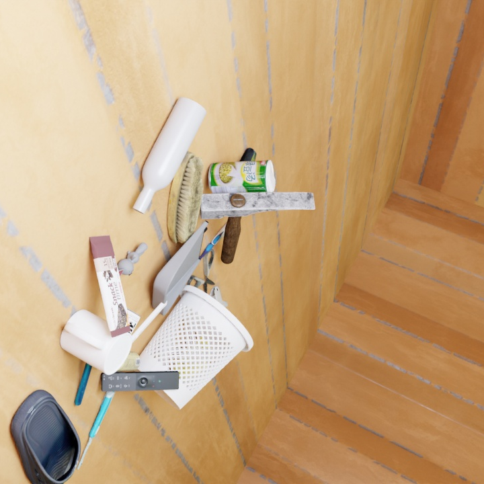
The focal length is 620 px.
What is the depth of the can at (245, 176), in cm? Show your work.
Edge pixels: (208, 177), (275, 175)
Actual size parallel to the image plane ≈ 13.2 cm
Apparent size = √((275 - 208)² + (177 - 175)²) = 67 px
Distance from the camera = focal length · actual size / apparent size = 620 · 13.2 / 67 = 122.1 cm
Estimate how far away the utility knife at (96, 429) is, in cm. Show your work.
Edge pixels: (111, 391), (77, 469)
Actual size parallel to the image plane ≈ 16.9 cm
Apparent size = √((111 - 77)² + (469 - 391)²) = 85 px
Distance from the camera = focal length · actual size / apparent size = 620 · 16.9 / 85 = 123.3 cm
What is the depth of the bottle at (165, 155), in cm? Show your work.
Edge pixels: (194, 101), (137, 211)
Actual size parallel to the image plane ≈ 20.2 cm
Apparent size = √((194 - 137)² + (211 - 101)²) = 124 px
Distance from the camera = focal length · actual size / apparent size = 620 · 20.2 / 124 = 101.0 cm
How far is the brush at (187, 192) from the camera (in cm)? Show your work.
Edge pixels: (193, 153), (178, 244)
Actual size parallel to the image plane ≈ 17.0 cm
Apparent size = √((193 - 178)² + (244 - 153)²) = 92 px
Distance from the camera = focal length · actual size / apparent size = 620 · 17.0 / 92 = 114.6 cm
